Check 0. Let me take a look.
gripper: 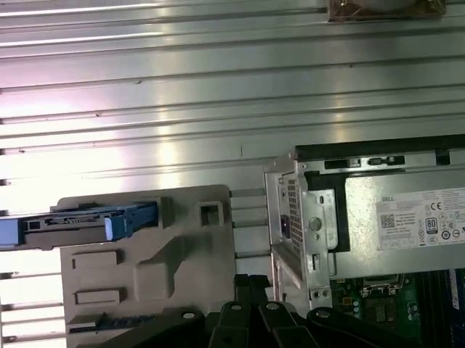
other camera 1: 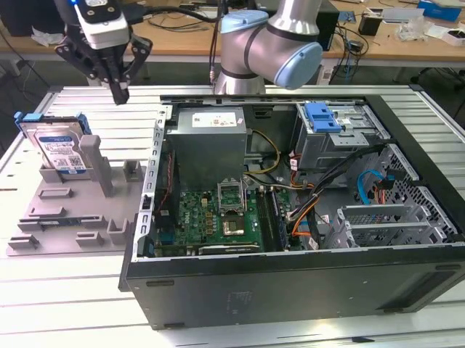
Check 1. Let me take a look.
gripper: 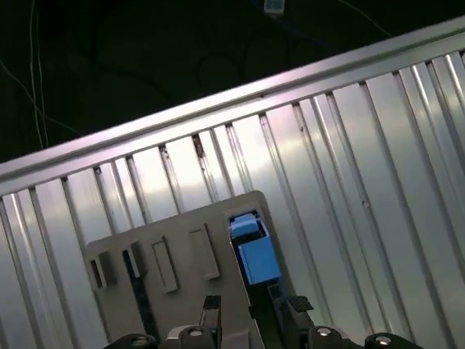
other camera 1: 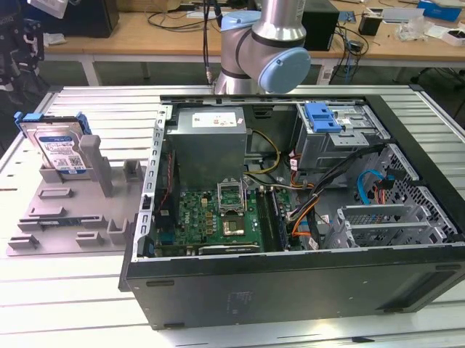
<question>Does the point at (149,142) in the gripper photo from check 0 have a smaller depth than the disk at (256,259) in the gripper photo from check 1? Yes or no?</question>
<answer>no</answer>
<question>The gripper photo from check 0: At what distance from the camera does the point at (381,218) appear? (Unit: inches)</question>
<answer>8.6 inches</answer>
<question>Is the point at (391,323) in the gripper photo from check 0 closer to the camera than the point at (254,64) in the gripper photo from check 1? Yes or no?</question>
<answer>yes</answer>
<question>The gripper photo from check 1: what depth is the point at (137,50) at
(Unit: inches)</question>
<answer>49.1 inches</answer>
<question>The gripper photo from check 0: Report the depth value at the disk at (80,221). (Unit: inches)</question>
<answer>8.4 inches</answer>
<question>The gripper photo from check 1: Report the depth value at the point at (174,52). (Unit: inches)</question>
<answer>48.8 inches</answer>
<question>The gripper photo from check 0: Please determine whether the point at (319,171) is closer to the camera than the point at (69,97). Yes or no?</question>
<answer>yes</answer>
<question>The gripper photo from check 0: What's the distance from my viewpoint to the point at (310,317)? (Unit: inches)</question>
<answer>4.2 inches</answer>
